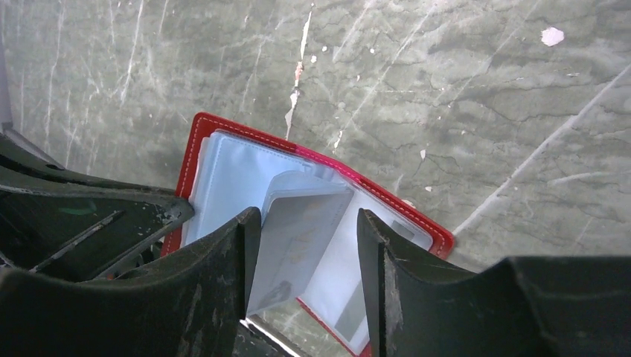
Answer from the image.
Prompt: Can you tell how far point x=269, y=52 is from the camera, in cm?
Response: Approximately 20.0 centimetres

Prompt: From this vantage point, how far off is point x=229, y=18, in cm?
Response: Approximately 21.3 centimetres

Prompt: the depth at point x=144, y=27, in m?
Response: Approximately 0.263 metres

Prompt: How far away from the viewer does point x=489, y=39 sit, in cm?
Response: Approximately 13.7 centimetres

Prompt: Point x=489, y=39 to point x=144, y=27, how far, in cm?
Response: Approximately 26.0 centimetres

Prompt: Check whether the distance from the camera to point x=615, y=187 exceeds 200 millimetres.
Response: No

